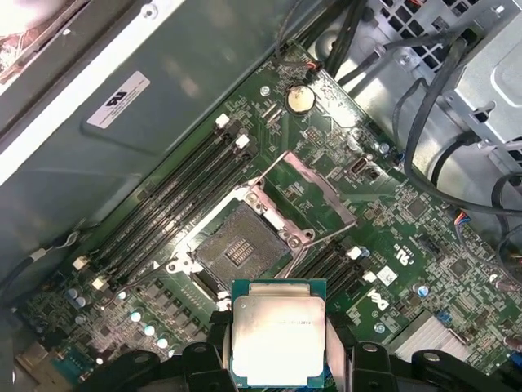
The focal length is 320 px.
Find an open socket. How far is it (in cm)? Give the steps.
Location: (241, 248)
Edges: (204, 215), (262, 273)
Size in pixels = sqrt((262 - 204)^2 + (273 - 215)^2) = 82 px
Real size ≈ 6.3 cm
Depth = focal length * real size / size in pixels = 320 * 6.3 / 82 = 24.6 cm
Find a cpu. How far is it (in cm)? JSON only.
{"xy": [277, 330], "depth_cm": 14.4}
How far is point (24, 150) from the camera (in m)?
0.102
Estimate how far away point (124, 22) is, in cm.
10.0
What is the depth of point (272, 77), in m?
0.248
